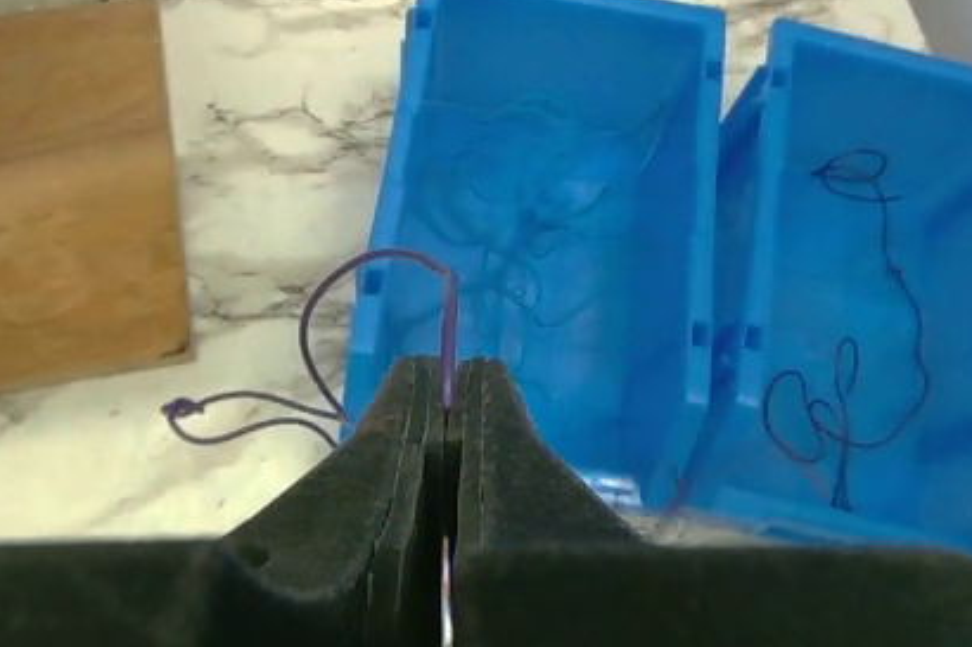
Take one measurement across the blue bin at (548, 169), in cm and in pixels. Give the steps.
True size ≈ 14.7 cm
Edges: (378, 205), (712, 262)
Size in the image = √((712 - 378)² + (262 - 205)²) = 339 px
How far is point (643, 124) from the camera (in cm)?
53.8
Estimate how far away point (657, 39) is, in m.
0.470
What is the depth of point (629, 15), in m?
0.457
